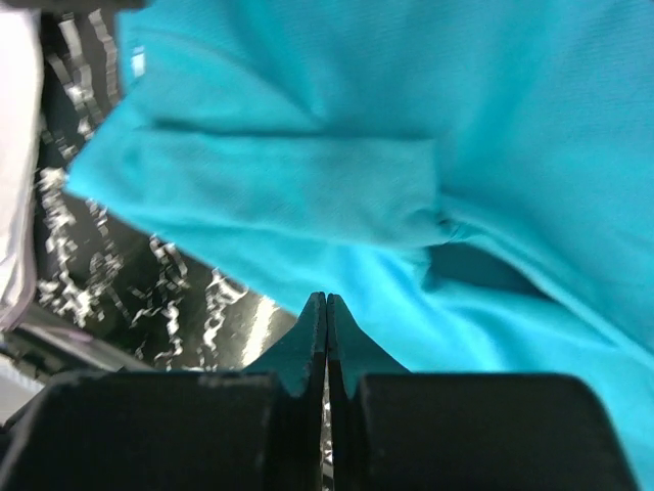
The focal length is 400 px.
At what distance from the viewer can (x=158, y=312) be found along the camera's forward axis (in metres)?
0.312

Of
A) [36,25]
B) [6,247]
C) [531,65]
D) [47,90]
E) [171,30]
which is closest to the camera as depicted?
[531,65]

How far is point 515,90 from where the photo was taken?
15.1 cm

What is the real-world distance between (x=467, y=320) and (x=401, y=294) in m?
0.036

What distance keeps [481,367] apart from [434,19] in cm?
17.3

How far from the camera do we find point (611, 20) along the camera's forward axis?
133 mm

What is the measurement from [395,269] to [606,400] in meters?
0.135

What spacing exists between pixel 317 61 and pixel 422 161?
0.190 feet

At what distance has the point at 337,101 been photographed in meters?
0.162

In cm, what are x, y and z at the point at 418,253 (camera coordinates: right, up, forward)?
(3.7, -0.1, 17.2)

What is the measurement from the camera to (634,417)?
0.695 ft

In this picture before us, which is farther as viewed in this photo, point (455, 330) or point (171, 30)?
point (455, 330)

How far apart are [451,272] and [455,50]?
10.0cm

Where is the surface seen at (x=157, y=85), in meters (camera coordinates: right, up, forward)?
(-0.084, 0.079, 0.192)

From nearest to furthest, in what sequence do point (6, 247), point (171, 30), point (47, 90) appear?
point (171, 30), point (47, 90), point (6, 247)

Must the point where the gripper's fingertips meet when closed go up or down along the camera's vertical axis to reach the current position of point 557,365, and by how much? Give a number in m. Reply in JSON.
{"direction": "down", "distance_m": 0.041}

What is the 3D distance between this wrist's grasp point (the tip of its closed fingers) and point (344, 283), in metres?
0.075

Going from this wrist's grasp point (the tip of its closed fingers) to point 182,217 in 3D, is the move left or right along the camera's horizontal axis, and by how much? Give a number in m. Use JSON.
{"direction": "left", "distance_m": 0.077}

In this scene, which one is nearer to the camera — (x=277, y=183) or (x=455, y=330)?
(x=277, y=183)

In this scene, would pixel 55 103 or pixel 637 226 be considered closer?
pixel 637 226

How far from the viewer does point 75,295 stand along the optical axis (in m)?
0.339

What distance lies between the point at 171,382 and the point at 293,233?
0.502 feet

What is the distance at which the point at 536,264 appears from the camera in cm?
17.1

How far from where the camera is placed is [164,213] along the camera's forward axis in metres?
0.213

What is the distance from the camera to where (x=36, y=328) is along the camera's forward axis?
388 mm

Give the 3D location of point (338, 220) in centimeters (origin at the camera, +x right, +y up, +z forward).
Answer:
(0.3, 1.2, 16.8)

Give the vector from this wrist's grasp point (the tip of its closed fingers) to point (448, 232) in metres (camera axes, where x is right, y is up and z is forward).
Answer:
(0.050, 0.026, 0.016)
